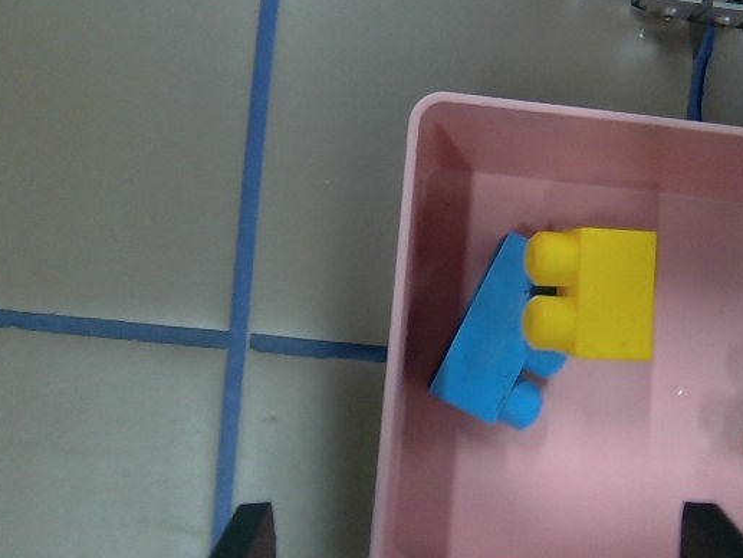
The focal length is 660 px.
- Horizontal and vertical move so the jaws point at the yellow block?
- Translate 0.068 metres to the right and 0.042 metres up.
- How far does the hand have to reach forward to get level with the yellow block?
- I'd say 0.159 metres.
